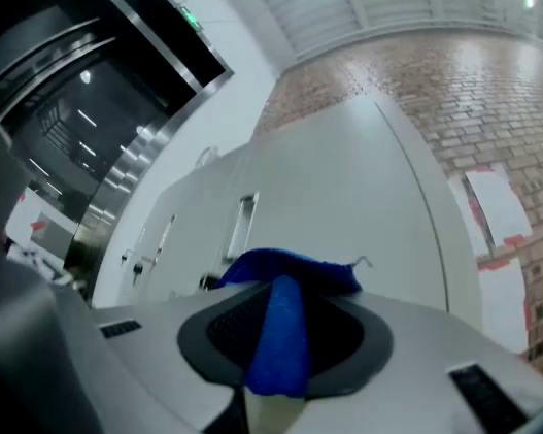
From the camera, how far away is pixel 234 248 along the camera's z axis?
213 mm

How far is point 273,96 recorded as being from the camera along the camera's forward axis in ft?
5.916

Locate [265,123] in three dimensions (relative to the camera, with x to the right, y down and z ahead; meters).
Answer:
(-0.078, -0.950, 1.426)

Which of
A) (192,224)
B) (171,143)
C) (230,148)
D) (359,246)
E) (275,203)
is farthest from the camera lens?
(230,148)

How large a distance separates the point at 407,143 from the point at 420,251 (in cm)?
12.8

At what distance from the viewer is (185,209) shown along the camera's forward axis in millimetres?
375

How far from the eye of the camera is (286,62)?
2284 millimetres

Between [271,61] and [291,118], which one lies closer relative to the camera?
[291,118]

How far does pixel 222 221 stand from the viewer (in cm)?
26.0

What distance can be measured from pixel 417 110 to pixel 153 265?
1319 millimetres

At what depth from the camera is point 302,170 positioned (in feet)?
0.685

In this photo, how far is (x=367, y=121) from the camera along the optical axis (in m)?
0.180

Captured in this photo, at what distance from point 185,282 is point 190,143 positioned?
923mm

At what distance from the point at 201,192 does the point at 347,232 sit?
0.346m

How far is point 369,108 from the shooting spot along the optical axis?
187 mm

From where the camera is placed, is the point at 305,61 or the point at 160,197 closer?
the point at 160,197

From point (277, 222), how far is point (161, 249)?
34.7cm

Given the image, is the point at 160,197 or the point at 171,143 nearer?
the point at 160,197

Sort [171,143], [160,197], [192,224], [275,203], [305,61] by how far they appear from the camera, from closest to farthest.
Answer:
[275,203], [192,224], [160,197], [171,143], [305,61]

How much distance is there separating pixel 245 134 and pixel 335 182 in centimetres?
143.5

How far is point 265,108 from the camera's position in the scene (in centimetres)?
167.7

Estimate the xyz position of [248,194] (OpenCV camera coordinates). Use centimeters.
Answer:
(-3.7, -3.7, 25.2)

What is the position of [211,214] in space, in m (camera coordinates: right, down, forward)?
(-0.113, -0.003, 0.289)
